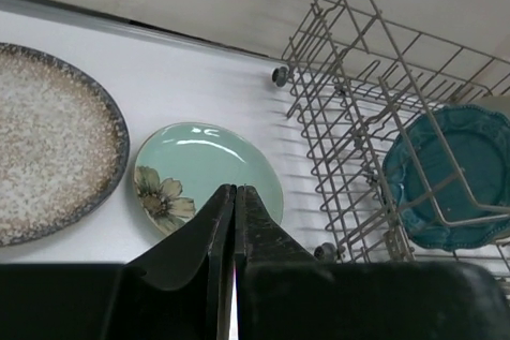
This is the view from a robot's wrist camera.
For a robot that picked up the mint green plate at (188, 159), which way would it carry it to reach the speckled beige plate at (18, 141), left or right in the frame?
left
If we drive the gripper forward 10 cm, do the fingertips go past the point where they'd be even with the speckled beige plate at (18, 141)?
Nope
